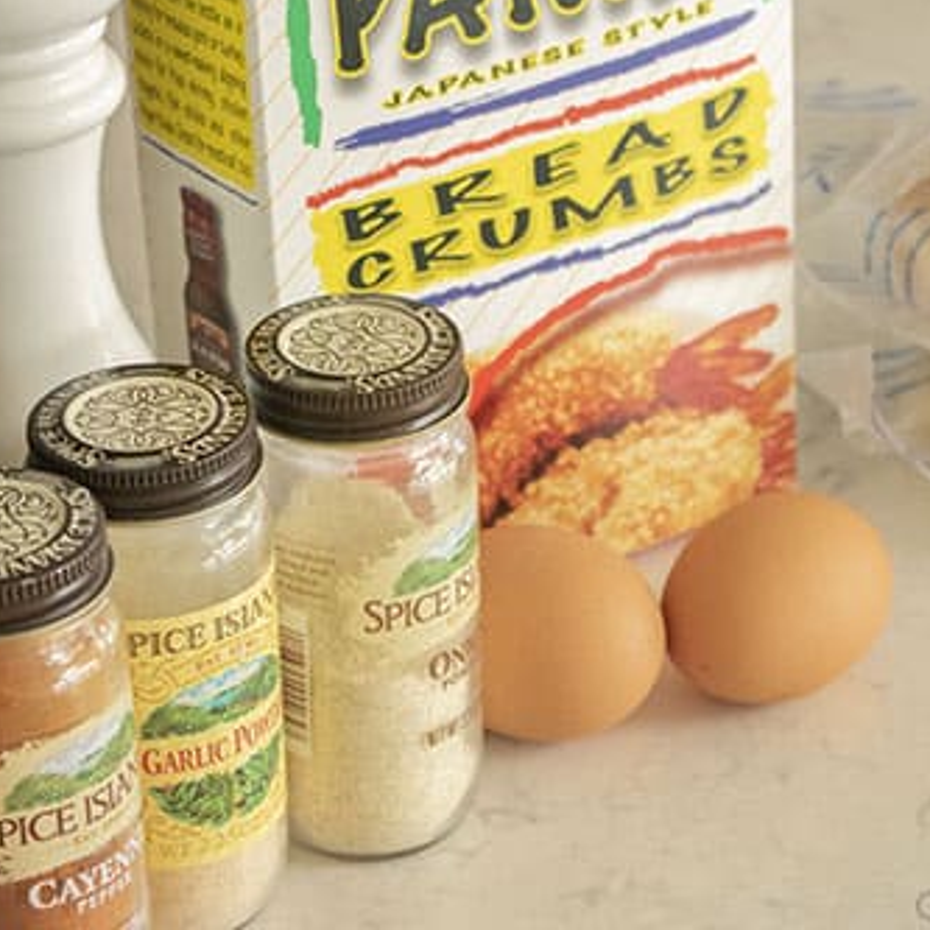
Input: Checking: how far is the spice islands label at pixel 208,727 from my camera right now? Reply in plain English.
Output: The camera is separated from the spice islands label at pixel 208,727 by 90.5 centimeters.
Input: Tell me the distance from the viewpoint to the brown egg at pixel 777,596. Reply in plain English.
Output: The camera is separated from the brown egg at pixel 777,596 by 97.0 centimeters.
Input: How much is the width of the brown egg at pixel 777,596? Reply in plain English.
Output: The width of the brown egg at pixel 777,596 is 4.3 centimeters.
